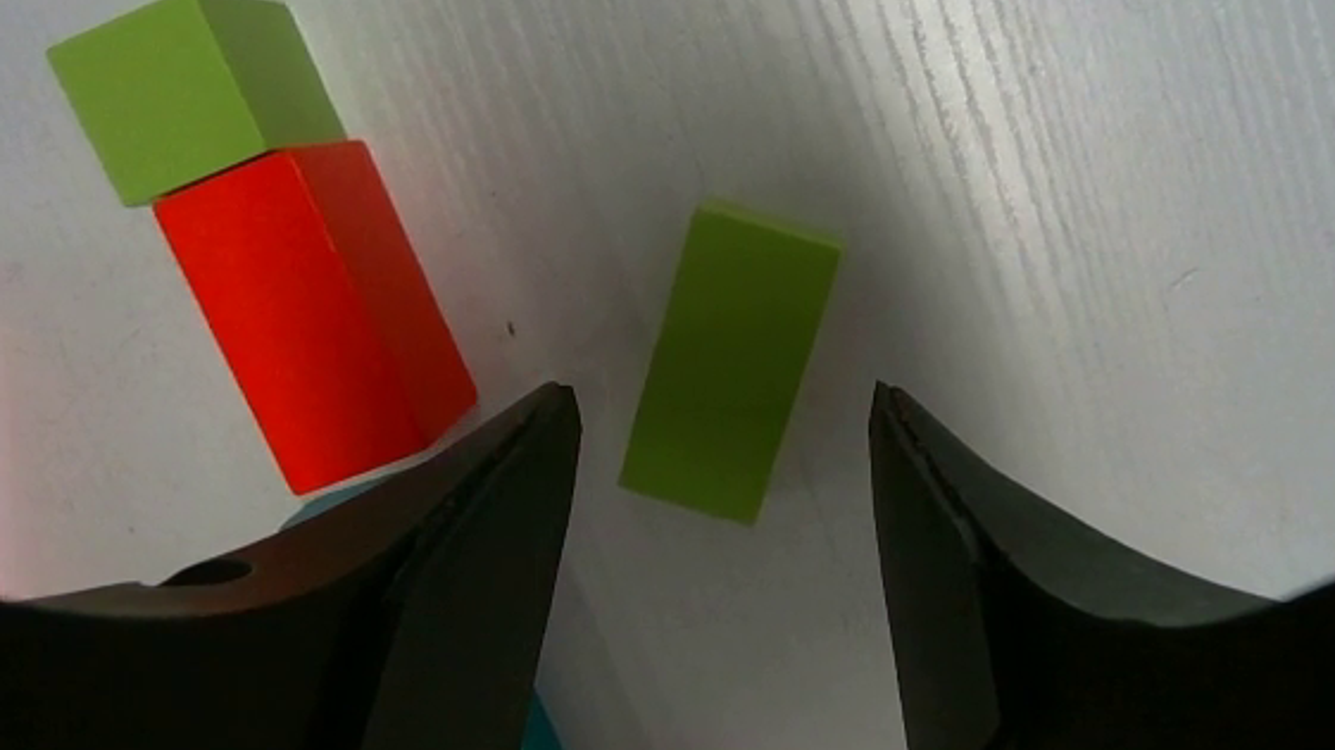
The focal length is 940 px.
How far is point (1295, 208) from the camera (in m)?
0.15
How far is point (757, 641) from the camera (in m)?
0.18
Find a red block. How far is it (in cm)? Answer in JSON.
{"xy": [293, 253], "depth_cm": 13.8}
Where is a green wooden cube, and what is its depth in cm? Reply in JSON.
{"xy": [198, 82], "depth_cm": 13.3}
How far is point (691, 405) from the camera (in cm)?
15.6
